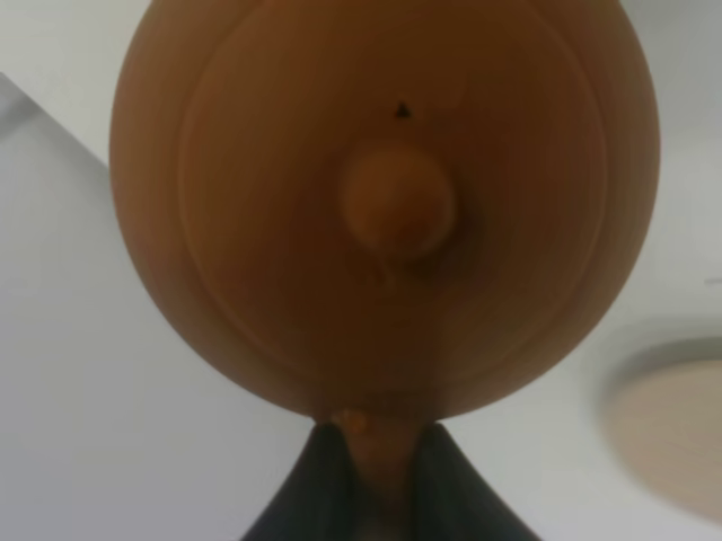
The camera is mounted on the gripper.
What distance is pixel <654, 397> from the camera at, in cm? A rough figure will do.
Approx. 28cm.

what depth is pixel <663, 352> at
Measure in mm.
Approx. 276mm.

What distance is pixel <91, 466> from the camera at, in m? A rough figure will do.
Approx. 0.32m.

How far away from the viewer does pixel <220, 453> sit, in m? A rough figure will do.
Approx. 0.34m.

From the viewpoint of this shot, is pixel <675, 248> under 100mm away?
No.

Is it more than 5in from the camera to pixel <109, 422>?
Yes.

